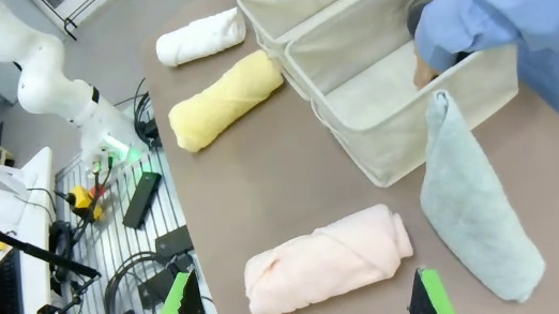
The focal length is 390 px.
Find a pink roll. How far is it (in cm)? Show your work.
Location: (353, 253)
Edge pixels: (246, 294), (405, 232)
Size in the image = √((405 - 246)² + (294 - 232)²) = 171 px
Physical size ≈ 21.1 cm
Depth = focal length · physical size / size in the image = 390 · 21.1 / 171 = 48.1 cm
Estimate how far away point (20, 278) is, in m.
0.885
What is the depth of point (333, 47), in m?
0.599
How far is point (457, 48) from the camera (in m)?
0.415
